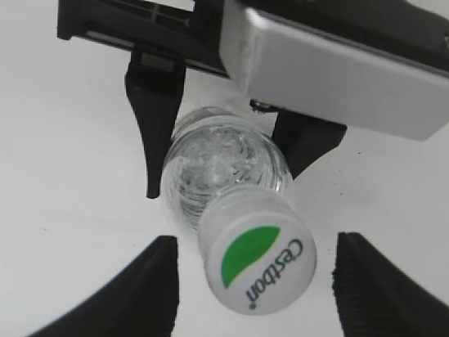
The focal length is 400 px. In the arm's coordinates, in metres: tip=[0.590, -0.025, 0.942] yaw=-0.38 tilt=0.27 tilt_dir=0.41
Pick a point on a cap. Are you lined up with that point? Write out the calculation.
Cap: pixel (258, 262)
Where the gripper would land: (259, 265)
Gap right in the image ~ -0.001 m
Gap up in the image ~ 0.003 m
Image right, in the arm's axes = (cos(yaw), sin(yaw)) = (cos(-0.38), sin(-0.38)) = (0.929, -0.371)
Image up, in the arm's axes = (-sin(yaw), cos(yaw)) = (0.371, 0.929)
Move = gap right * image right + gap up * image up = -0.001 * (0.929, -0.371) + 0.003 * (0.371, 0.929) = (0.000, 0.003) m
New position = tip + move = (0.590, -0.025) + (0.000, 0.003) = (0.590, -0.022) m
Length of the move = sqrt(0.000**2 + 0.003**2) = 0.003 m
Lined up (within 0.02 m)? 0.003 < 0.02, so yes
